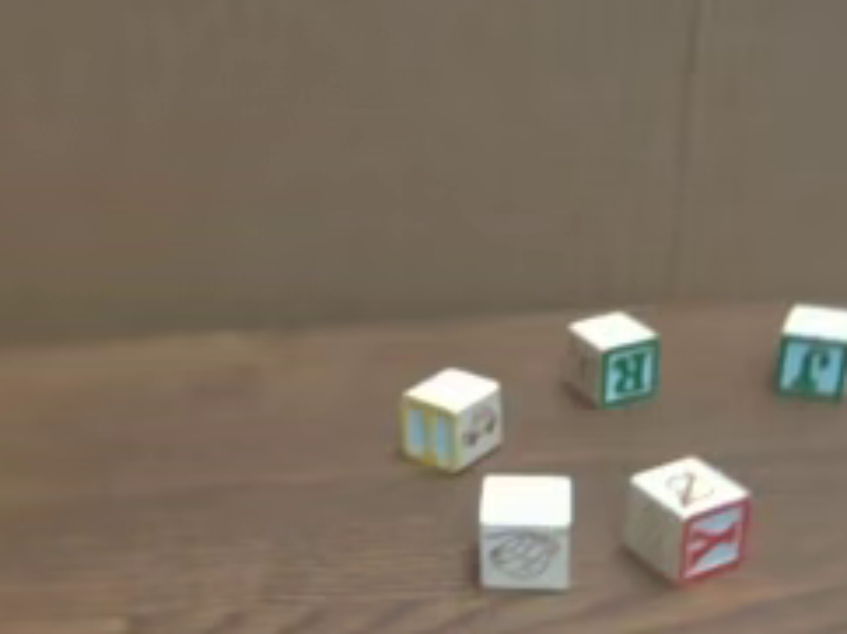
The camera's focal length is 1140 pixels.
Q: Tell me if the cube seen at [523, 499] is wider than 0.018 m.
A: yep
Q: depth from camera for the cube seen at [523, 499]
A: The cube seen at [523, 499] is at a depth of 0.395 m.
